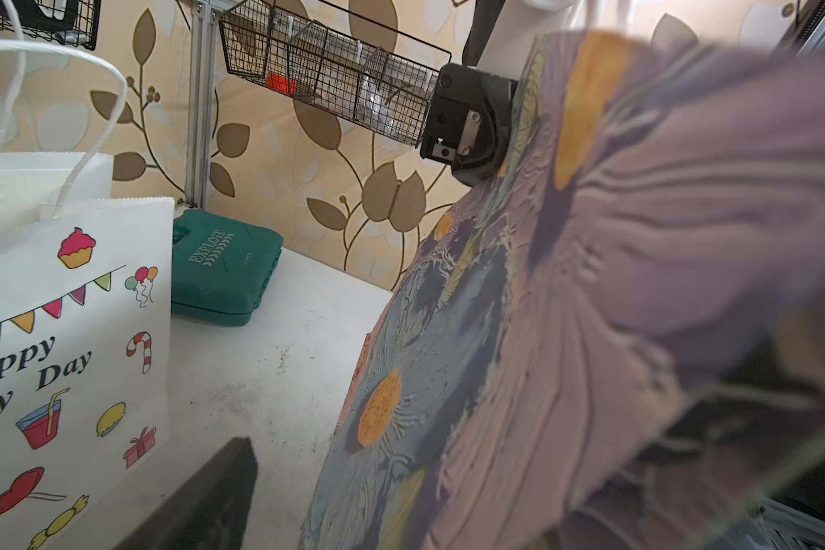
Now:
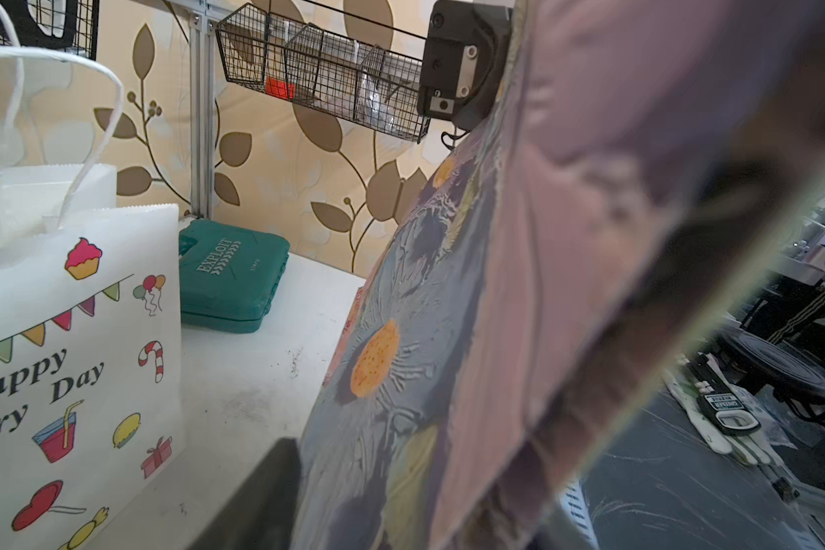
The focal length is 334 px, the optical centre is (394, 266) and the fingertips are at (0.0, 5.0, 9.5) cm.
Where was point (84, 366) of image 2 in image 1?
[72, 354]
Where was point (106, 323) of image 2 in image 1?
[96, 312]
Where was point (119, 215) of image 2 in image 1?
[114, 207]
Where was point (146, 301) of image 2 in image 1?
[137, 292]
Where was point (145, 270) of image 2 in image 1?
[138, 261]
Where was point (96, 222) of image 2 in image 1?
[92, 212]
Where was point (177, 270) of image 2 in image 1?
[169, 262]
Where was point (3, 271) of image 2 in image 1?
out of view
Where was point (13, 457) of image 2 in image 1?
out of view
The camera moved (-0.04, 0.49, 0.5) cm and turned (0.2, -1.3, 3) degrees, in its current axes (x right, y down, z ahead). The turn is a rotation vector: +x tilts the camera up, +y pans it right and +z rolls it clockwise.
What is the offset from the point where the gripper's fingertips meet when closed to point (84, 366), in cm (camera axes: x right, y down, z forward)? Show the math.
In image 1: (72, 354)
Lens distortion: small
Without the rotation = (72, 354) rotated by (-0.2, 1.3, -3) degrees = (91, 370)
Disparity in x = 91 − 84 = 7 px, too small to triangulate
Depth ≈ 22.5 cm
Right of the camera ≈ -20.9 cm
Down from the camera ≈ 6.3 cm
Offset = (right, down, depth) − fingertips = (-20.9, 6.3, 22.5) − (0.0, 5.0, 9.5) = (-20.9, 1.3, 13.0) cm
If I closed now, would that point be between the fingertips? no
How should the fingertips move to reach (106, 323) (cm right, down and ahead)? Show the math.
In image 1: (96, 312)
Lens distortion: small
Without the rotation = (96, 312) rotated by (-0.2, 1.3, -3) degrees = (112, 327)
Disparity in x = 112 − 106 = 6 px, too small to triangulate
Depth ≈ 23.2 cm
Right of the camera ≈ -20.1 cm
Down from the camera ≈ 3.7 cm
Offset = (right, down, depth) − fingertips = (-20.1, 3.7, 23.2) − (0.0, 5.0, 9.5) = (-20.1, -1.3, 13.7) cm
If I closed now, would that point be between the fingertips? no
